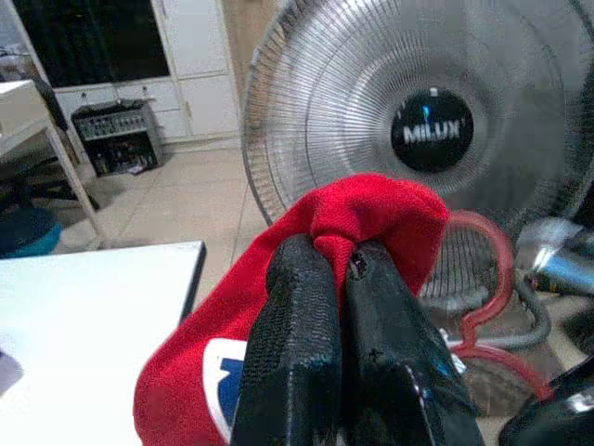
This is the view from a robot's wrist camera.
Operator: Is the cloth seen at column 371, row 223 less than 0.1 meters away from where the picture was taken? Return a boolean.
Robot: True
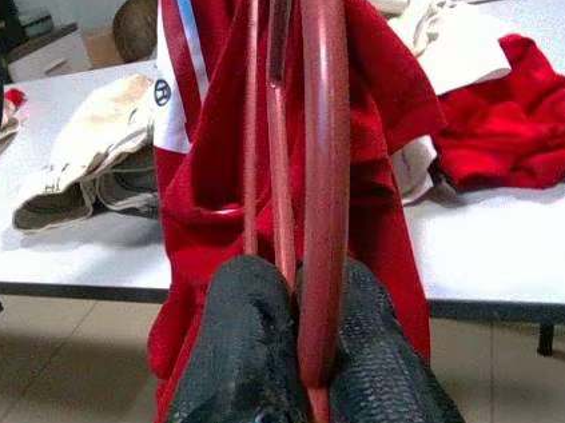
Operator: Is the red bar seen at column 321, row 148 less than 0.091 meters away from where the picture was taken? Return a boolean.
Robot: True
